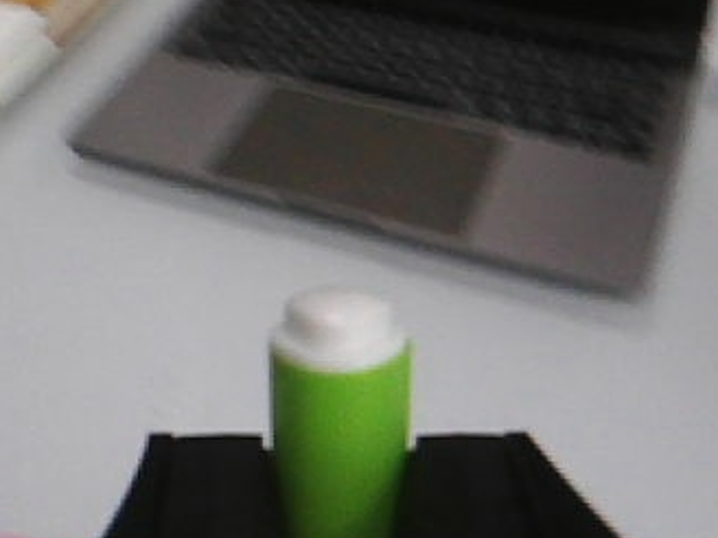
Tell me the distance from the camera to pixel (193, 138).
22.2 inches

Between pixel (333, 130) and pixel (193, 138), how far is it?
2.9 inches

In terms of distance to the camera, which is greater: pixel (557, 333) or pixel (279, 44)?
pixel (279, 44)

